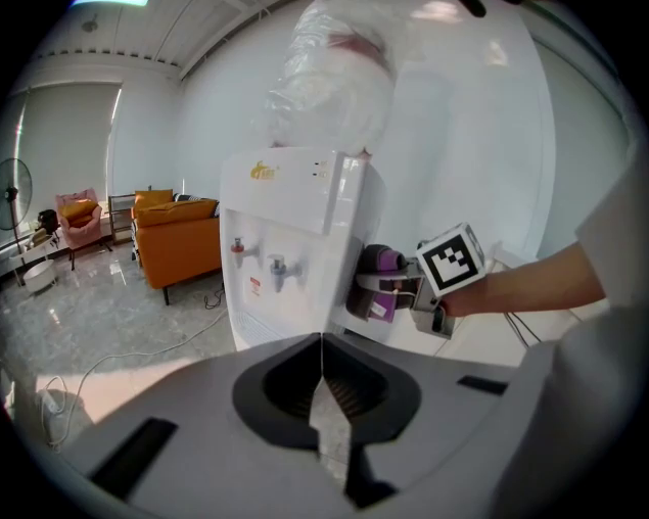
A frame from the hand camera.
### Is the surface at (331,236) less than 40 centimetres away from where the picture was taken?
Yes.

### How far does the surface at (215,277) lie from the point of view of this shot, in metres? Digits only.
1.260

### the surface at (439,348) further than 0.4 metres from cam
Yes.

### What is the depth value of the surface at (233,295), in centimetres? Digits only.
38.2

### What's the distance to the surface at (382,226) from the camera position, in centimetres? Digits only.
64.8

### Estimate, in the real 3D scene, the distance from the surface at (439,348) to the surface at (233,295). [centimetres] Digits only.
102.2

